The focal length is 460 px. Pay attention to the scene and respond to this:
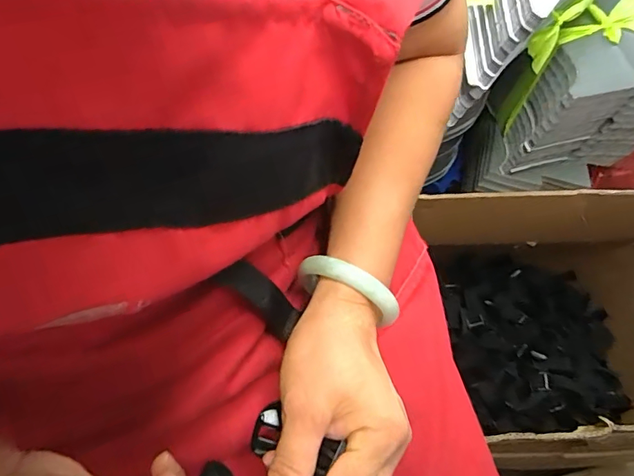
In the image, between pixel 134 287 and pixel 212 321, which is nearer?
pixel 134 287

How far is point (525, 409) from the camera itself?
733 millimetres

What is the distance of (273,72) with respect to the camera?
19.2 centimetres

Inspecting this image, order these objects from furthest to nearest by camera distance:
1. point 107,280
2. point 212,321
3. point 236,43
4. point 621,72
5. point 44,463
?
point 621,72
point 212,321
point 44,463
point 107,280
point 236,43

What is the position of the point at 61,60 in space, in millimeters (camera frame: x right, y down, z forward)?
(-81, -56, 155)

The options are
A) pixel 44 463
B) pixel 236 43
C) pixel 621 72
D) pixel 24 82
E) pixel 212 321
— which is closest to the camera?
pixel 24 82

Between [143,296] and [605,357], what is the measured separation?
3.289 feet

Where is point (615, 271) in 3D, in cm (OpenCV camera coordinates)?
(61.8, 7.0, 90.9)

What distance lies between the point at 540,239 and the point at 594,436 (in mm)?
340

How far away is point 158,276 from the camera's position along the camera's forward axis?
0.686ft

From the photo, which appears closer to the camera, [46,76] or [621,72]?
[46,76]

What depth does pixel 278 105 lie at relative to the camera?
20.0 centimetres

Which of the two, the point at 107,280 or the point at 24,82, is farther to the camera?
the point at 107,280

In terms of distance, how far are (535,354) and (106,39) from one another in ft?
2.726

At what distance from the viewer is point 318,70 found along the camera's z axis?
0.203 meters

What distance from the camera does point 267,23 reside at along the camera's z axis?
0.179 meters

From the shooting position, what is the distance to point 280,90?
197mm

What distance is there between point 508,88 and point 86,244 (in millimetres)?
862

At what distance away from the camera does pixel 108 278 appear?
7.88 inches

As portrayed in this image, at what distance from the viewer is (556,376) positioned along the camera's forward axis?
766mm

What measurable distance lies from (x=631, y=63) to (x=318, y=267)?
713 mm

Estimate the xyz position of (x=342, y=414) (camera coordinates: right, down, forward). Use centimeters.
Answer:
(1.3, 9.0, 22.5)

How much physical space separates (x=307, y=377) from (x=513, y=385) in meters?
0.655
